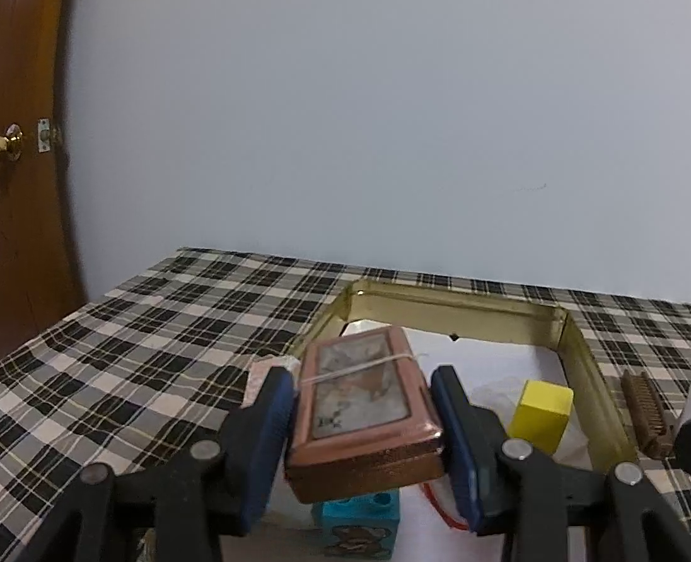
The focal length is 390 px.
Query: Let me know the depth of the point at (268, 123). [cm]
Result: 47.4 centimetres.
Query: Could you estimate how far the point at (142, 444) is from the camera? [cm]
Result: 20.1 centimetres.
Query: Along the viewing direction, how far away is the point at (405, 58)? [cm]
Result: 40.4 centimetres.
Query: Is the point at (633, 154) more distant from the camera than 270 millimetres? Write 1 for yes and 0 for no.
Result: 1
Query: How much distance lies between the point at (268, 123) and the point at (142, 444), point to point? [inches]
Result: 16.2 inches.
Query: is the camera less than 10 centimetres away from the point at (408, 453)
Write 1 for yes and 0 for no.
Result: 1
